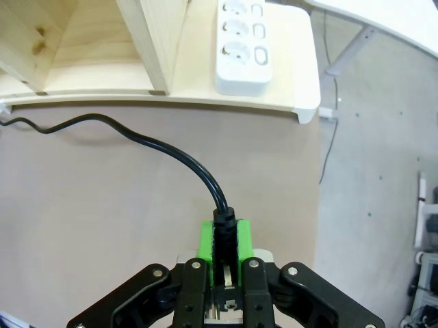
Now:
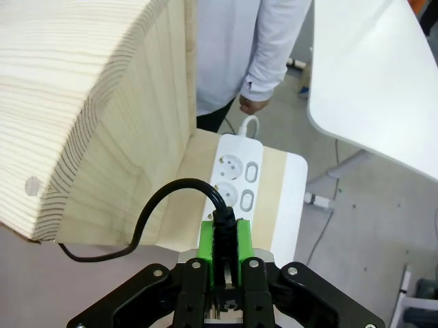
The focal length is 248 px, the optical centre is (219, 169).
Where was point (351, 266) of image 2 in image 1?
[366, 176]
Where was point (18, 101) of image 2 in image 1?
out of view
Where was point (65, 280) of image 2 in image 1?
[72, 186]
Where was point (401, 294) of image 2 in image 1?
[420, 203]
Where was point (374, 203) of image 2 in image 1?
[376, 111]
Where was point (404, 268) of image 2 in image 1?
[418, 176]
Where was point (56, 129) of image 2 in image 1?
out of view
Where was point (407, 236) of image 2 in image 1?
[415, 144]
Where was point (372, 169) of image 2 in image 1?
[368, 79]
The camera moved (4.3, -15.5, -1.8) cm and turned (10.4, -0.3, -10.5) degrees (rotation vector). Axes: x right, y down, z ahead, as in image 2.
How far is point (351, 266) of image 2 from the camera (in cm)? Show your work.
In image 1: (366, 176)
Lens distortion: too large to triangulate
Depth by eye ≈ 125.5 cm
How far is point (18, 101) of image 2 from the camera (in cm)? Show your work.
In image 1: out of view, so can't triangulate
Depth by eye ≈ 8.8 cm
